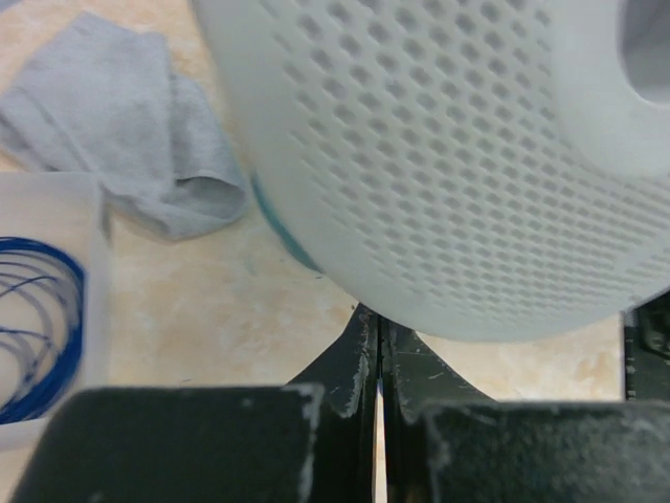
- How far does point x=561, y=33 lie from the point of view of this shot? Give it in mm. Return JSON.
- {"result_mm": 68}
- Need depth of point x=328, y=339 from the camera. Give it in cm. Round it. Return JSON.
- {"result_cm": 37}
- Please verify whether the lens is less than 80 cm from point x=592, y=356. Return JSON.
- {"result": true}
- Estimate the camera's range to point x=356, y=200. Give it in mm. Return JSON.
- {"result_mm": 79}
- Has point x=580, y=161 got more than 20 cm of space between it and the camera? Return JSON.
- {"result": false}
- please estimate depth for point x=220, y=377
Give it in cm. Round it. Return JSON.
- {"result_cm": 34}
